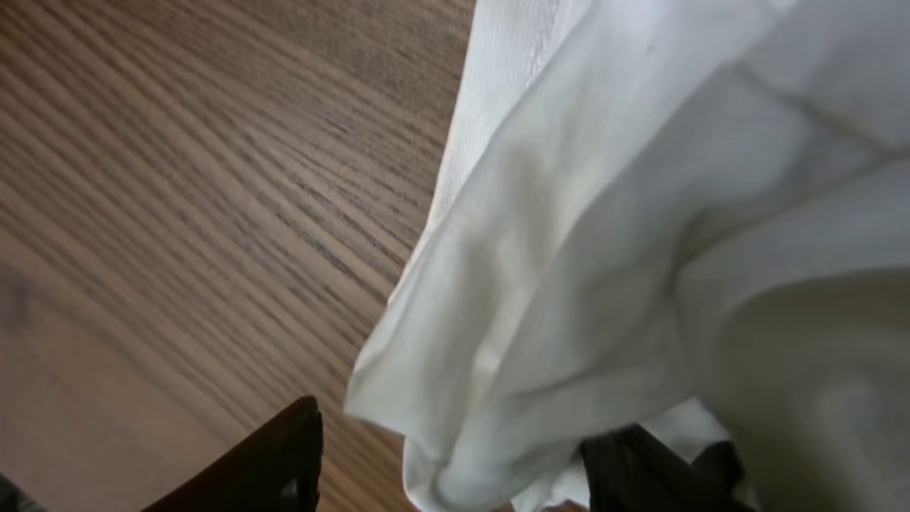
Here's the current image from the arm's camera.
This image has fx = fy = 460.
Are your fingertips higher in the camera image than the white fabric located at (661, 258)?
no
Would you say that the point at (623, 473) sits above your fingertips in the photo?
no
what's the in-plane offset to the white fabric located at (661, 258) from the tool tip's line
38 mm right, then 36 mm up
